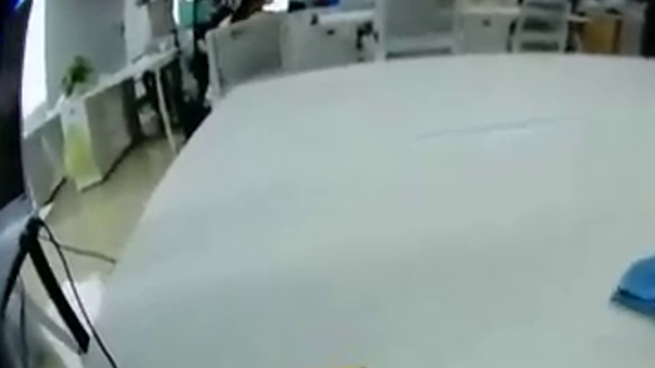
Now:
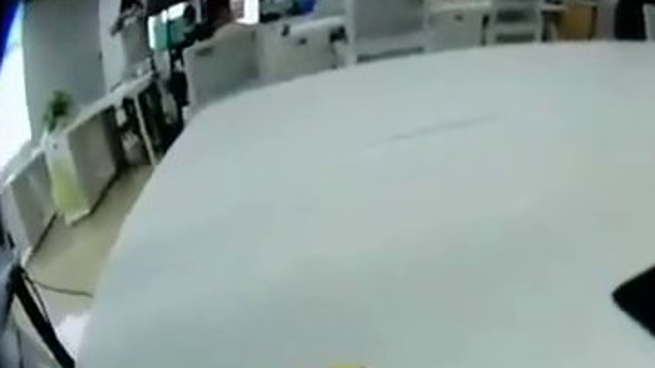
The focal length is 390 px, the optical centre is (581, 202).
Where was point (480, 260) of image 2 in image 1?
[531, 256]
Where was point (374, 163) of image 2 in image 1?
[419, 158]
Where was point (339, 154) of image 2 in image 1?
[382, 147]
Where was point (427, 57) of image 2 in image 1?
[454, 59]
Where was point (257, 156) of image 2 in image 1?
[295, 141]
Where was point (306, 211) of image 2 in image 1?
[353, 198]
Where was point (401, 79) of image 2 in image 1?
[437, 79]
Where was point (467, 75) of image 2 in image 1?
[502, 81]
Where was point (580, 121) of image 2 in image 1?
[615, 134]
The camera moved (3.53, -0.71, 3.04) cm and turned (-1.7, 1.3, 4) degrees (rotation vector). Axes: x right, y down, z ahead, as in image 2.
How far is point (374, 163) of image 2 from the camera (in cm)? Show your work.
Match in image 1: (419, 158)
Lens distortion: too large to triangulate
Depth ~ 45.0 cm
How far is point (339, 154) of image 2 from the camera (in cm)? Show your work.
Match in image 1: (382, 147)
Lens distortion: too large to triangulate
Depth ~ 46.7 cm
